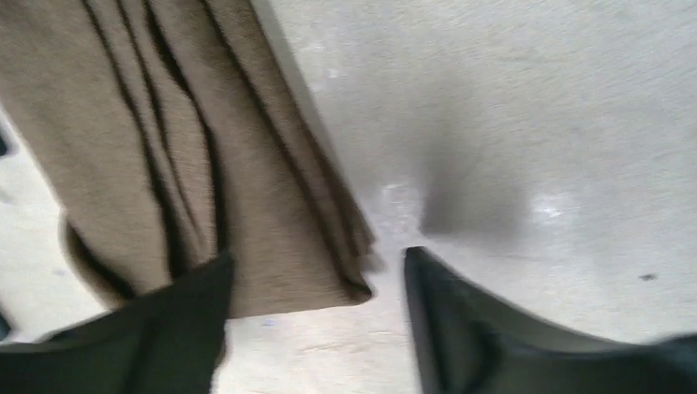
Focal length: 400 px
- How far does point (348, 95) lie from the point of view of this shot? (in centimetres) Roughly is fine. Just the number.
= 15
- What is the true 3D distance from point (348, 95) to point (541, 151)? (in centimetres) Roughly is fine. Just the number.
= 7
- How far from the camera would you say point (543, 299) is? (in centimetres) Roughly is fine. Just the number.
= 16
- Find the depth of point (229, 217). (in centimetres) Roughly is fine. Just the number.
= 18
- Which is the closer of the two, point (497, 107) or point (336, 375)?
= point (497, 107)
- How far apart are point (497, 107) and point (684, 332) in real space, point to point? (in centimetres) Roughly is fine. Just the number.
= 11
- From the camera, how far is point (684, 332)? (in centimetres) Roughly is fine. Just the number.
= 14
